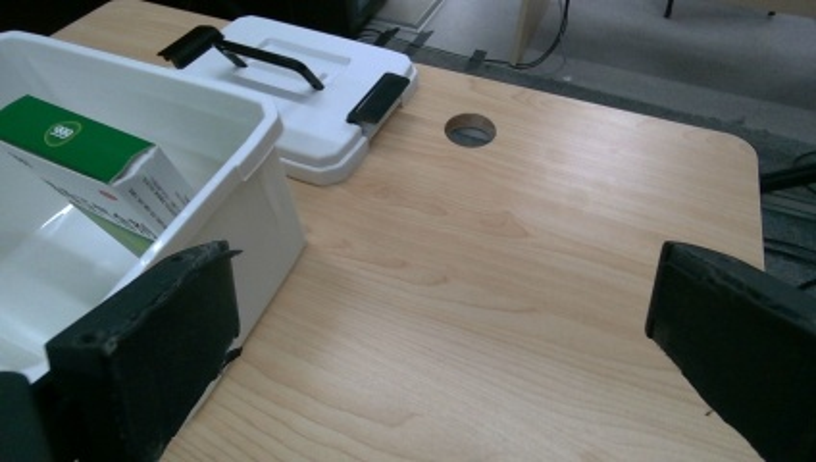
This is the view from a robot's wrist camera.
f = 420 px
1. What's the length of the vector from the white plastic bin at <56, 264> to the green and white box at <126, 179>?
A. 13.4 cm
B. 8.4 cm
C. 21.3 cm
C. 21.3 cm
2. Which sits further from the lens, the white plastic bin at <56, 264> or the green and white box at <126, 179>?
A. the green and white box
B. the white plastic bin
B. the white plastic bin
